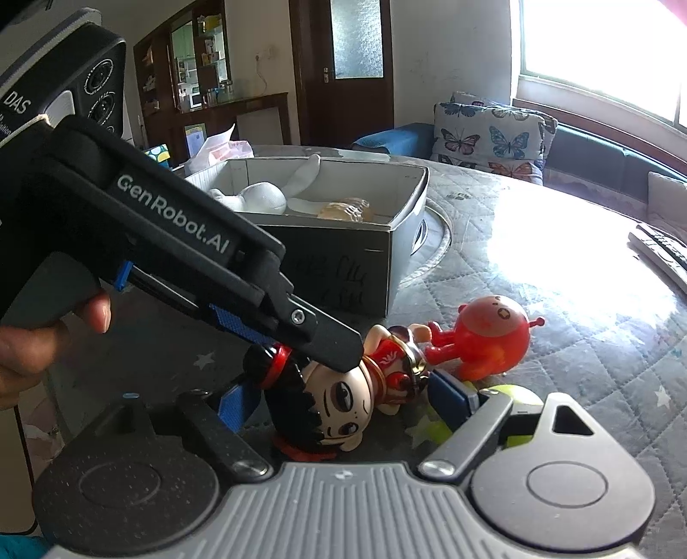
Depth reading at pixel (191, 159) (metres)?
0.523 metres
Which is closer to the camera if you compare pixel (183, 511) and pixel (403, 248)?
pixel (183, 511)
What is the Euclidean distance between pixel (308, 345) and pixel (191, 159) (metres)?
0.566 metres
What's the camera's distance to pixel (438, 267) (metres)?
0.289 metres
Give the depth of pixel (308, 345) relative to the camera. I need it in metres.
0.120 metres
Which would the camera see as farther away: pixel (363, 274) or pixel (319, 121)?
pixel (319, 121)
